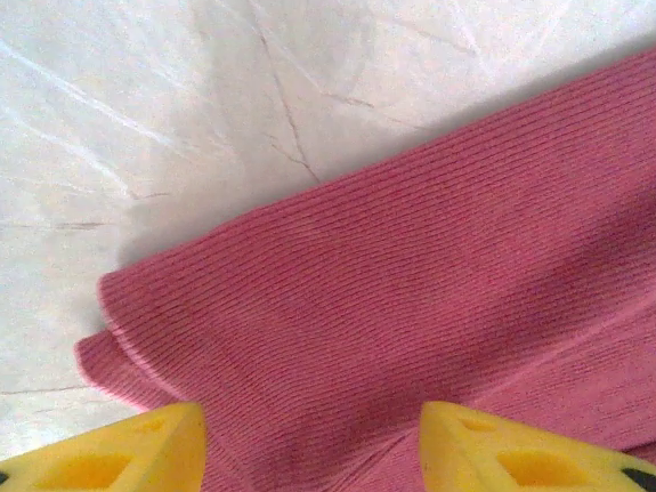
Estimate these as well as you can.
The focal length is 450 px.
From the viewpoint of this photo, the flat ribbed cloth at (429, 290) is 119 millimeters away.
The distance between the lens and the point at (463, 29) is 93 millimeters.
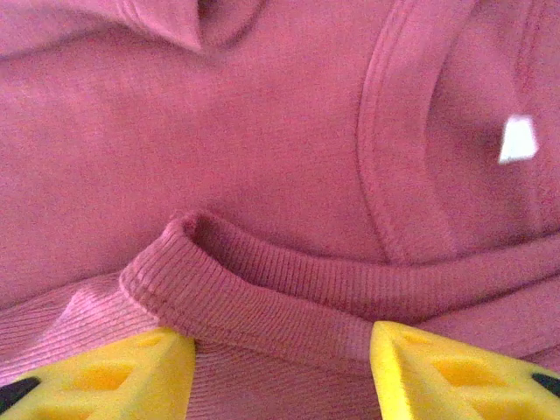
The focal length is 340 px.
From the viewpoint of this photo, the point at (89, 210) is 112 millimeters away.
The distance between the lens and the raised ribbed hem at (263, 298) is 96 millimeters.
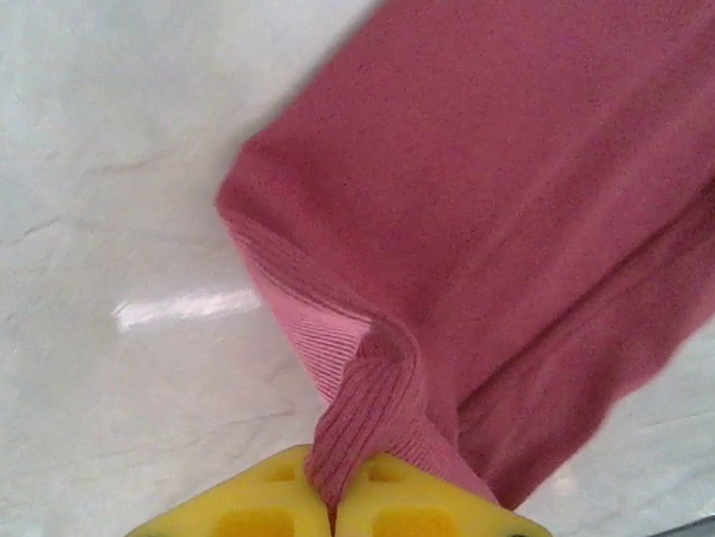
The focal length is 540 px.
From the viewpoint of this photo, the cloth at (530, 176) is 183 millimeters away.
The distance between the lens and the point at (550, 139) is 180 millimeters.
